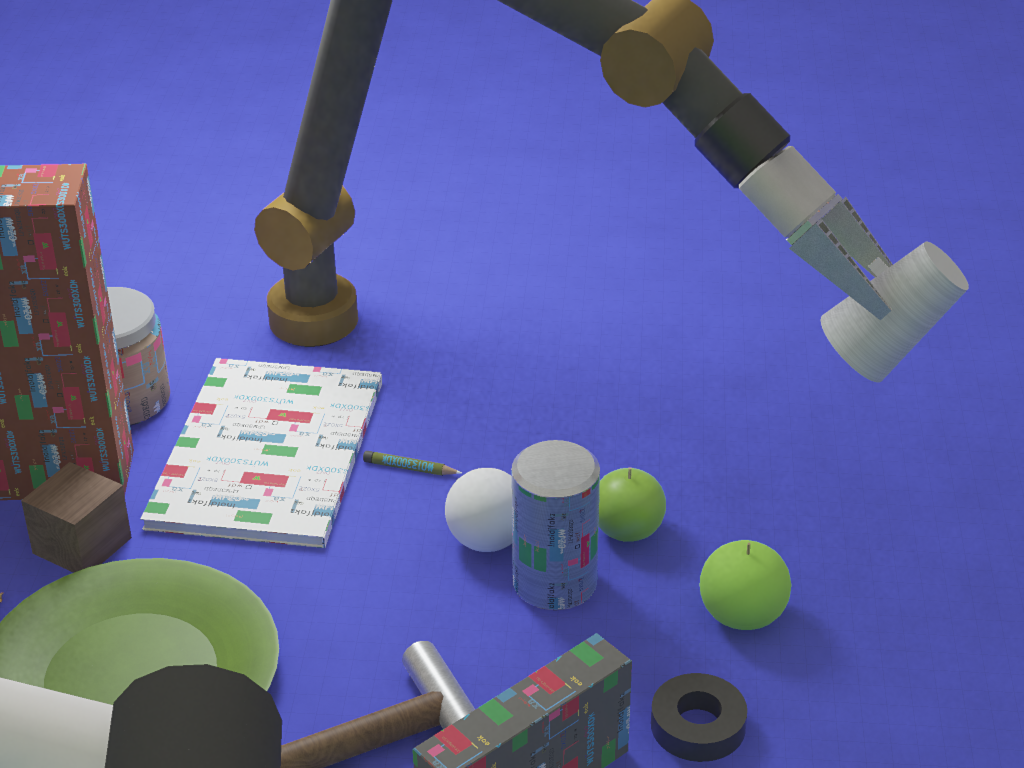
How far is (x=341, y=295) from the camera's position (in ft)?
5.733

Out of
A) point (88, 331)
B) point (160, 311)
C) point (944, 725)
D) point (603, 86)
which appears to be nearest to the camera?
point (944, 725)

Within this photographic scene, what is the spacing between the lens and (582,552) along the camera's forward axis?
1.429 m

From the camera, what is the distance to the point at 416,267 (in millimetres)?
1847

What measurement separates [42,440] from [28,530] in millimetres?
77

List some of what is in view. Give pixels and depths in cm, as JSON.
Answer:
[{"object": "pen", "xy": [408, 463], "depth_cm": 159.3}, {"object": "cup", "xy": [909, 317], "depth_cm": 140.8}]

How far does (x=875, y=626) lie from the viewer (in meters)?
1.445

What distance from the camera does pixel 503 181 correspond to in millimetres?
1976

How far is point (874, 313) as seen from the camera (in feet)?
4.601

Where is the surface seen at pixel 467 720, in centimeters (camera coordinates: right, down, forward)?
(-2.9, 22.2, 124.7)

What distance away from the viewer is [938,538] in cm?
152.5

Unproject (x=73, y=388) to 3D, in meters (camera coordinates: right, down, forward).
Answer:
(-0.349, 0.004, 1.504)

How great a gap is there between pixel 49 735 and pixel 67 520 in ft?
2.171

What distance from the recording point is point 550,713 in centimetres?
125.2

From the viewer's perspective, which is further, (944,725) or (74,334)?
(74,334)

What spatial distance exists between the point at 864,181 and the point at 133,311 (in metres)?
0.789

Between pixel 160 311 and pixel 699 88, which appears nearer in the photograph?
pixel 699 88

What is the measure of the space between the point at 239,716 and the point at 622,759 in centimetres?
60.5
